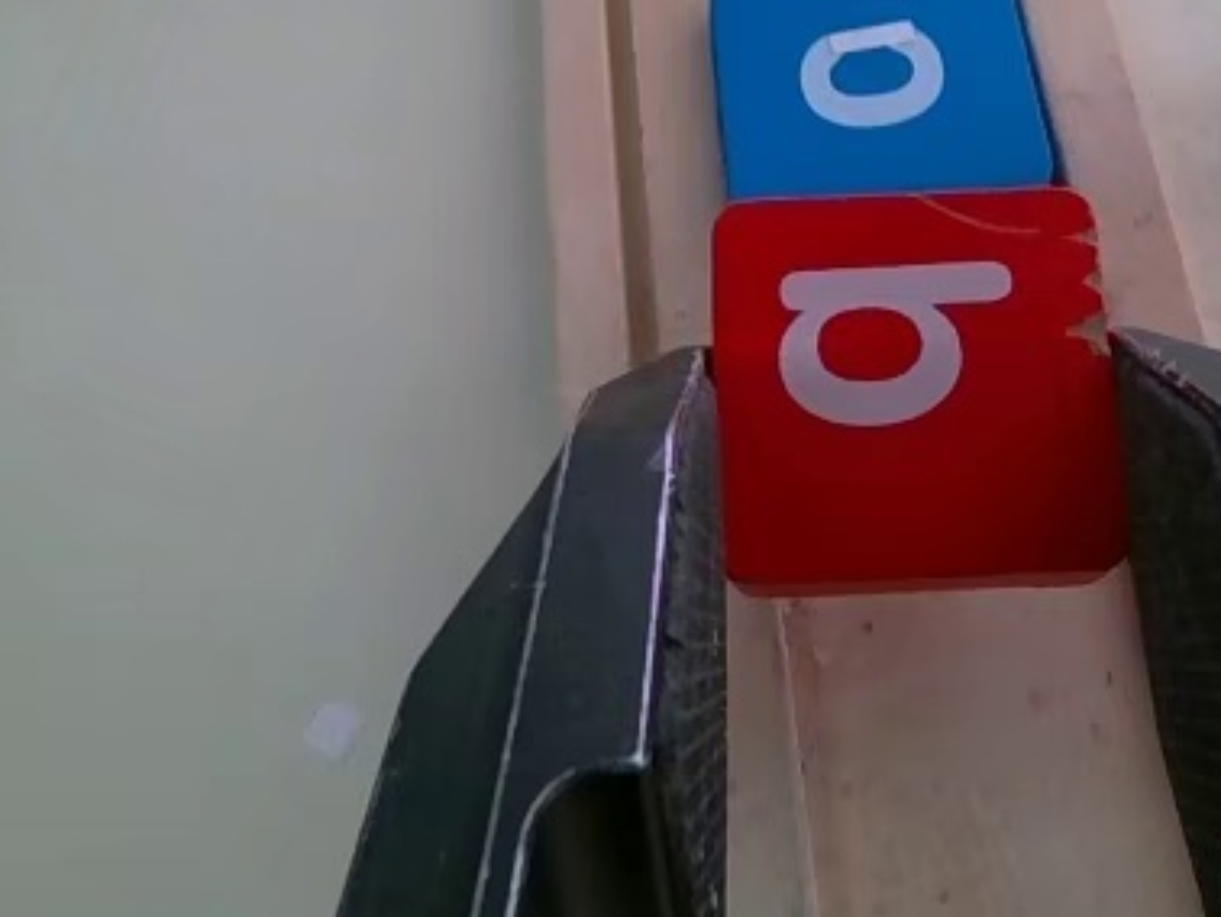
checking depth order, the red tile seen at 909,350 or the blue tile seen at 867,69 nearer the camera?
red tile

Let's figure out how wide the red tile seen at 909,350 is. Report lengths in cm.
2.9

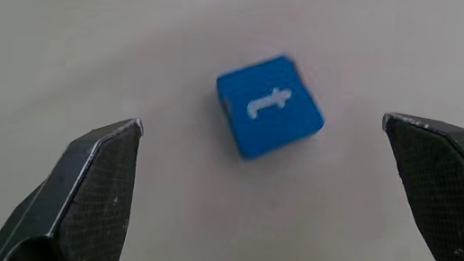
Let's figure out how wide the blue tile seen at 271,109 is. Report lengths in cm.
3.0

